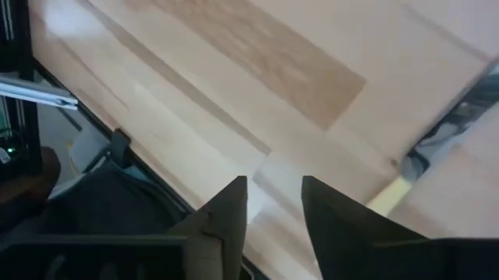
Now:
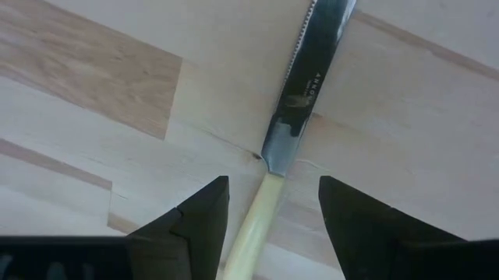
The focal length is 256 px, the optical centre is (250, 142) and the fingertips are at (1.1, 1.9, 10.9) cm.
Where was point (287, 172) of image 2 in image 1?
[415, 182]
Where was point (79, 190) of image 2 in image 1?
[245, 149]
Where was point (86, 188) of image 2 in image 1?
[250, 149]
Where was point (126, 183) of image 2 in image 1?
[282, 153]
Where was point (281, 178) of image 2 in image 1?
[409, 184]
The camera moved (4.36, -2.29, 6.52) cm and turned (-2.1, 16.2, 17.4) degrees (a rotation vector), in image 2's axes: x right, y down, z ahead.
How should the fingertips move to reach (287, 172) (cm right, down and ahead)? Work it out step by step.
In image 1: (415, 182)
Lens distortion: too large to triangulate
Depth: about 13.3 cm
Right of the camera = (x - centre x) * depth / focal length = (287 - 250) * 13.3 / 256 = 1.9 cm
Down from the camera = (y - centre y) * depth / focal length = (172 - 142) * 13.3 / 256 = 1.6 cm
Offset = (right, down, depth) - fingertips = (1.9, 1.6, 13.3) - (1.1, 1.9, 10.9) = (0.8, -0.3, 2.4) cm
Between the fingers? no
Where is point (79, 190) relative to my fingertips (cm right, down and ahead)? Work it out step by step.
In image 1: (245, 149)
Lens distortion: small
Corrected for the turn = (245, 149) rotated by (2.1, -16.2, -17.4) degrees = (172, 152)
Disparity in x = 172 - 79 = 93 px
Pixels from centre = 172 - 250 = -78 px
Depth = (focal length * move right - pixels from centre * move ahead) / disparity = (256 * 4.36 - (-78) * 6.52) / 93 = (1116.16 - (-508.56)) / 93 = 1624.72 / 93 = 17.5 cm
Right of the camera: about -11.8 cm
Down from the camera: about 3.4 cm
Offset = (right, down, depth) - fingertips = (-11.8, 3.4, 17.5) - (1.1, 1.9, 10.9) = (-12.9, 1.5, 6.6) cm
Between the fingers? no
